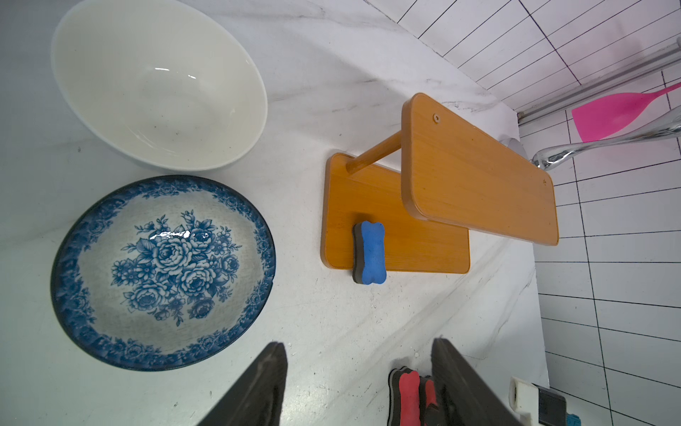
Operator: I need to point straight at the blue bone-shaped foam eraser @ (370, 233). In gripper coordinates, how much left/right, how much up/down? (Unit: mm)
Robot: 24 mm to the right; 60 mm down
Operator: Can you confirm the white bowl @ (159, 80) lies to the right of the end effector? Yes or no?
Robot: no
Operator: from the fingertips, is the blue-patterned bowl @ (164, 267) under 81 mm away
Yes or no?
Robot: no
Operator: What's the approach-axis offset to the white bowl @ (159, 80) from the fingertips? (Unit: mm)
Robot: approximately 173 mm
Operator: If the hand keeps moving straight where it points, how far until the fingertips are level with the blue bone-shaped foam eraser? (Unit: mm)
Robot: approximately 183 mm
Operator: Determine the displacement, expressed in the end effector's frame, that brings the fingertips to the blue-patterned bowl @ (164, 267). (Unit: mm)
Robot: 149 mm to the left; 33 mm down; 90 mm forward
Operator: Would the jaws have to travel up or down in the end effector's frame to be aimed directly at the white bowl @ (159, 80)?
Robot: up
